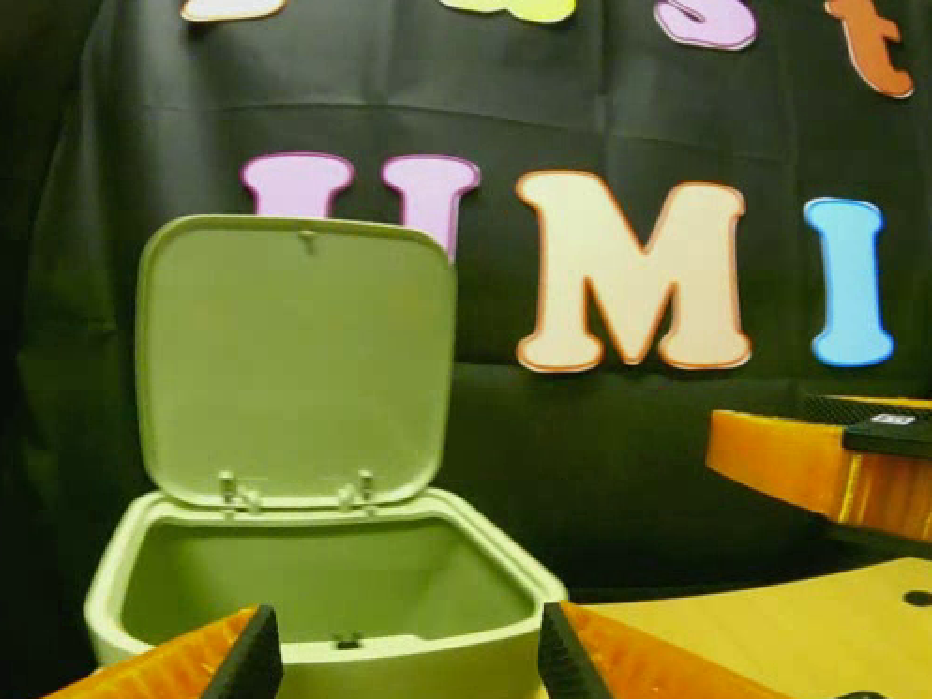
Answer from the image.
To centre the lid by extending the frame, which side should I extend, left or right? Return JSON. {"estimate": "left"}
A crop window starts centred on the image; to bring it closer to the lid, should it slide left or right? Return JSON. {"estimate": "left"}
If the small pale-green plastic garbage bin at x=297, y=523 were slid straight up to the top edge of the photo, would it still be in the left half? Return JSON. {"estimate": "yes"}
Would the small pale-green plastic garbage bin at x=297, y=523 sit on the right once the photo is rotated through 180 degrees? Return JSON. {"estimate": "yes"}
